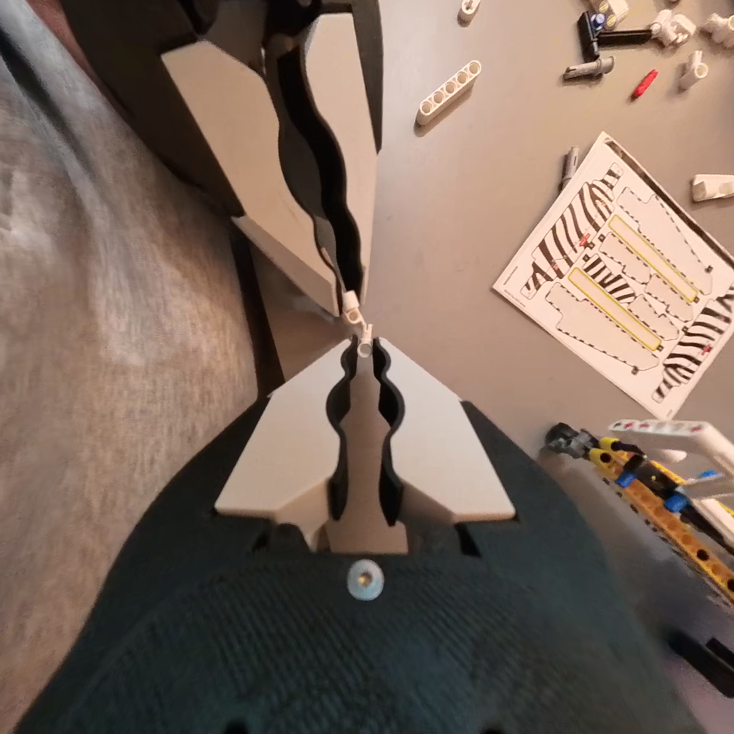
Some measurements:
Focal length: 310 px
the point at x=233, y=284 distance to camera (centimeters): 14.7
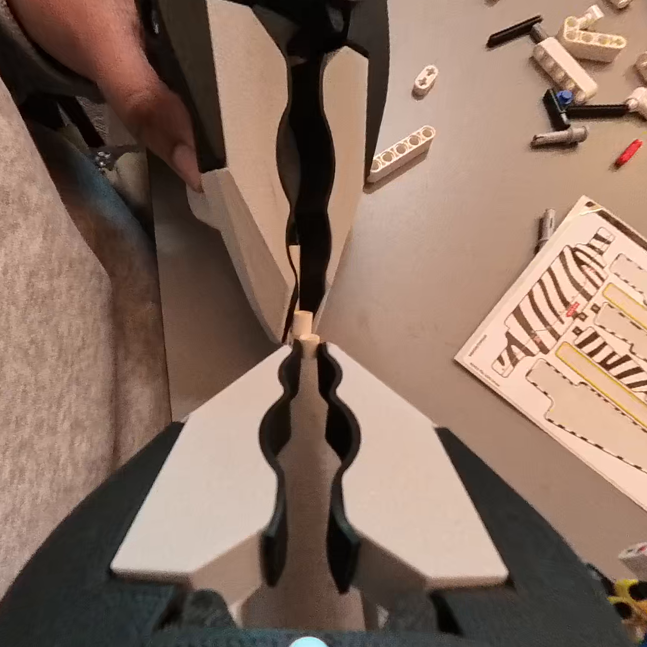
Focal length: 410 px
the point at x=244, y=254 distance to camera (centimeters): 14.1
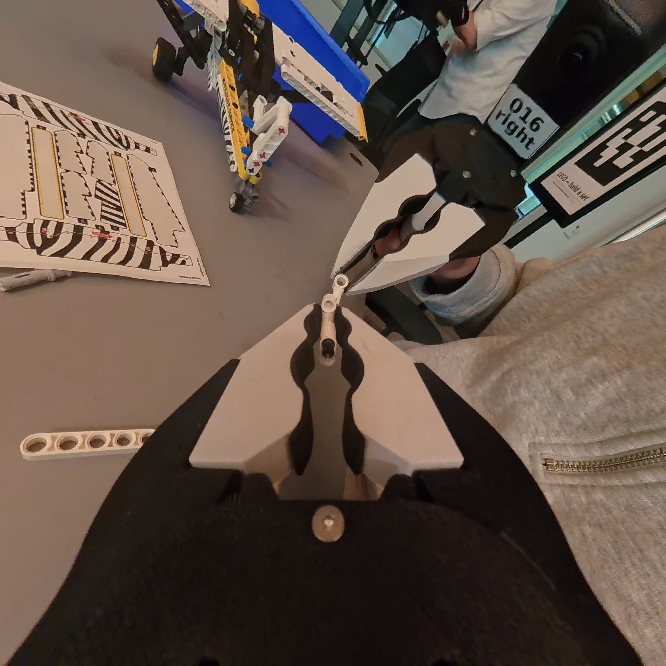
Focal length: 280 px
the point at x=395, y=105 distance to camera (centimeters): 177.5
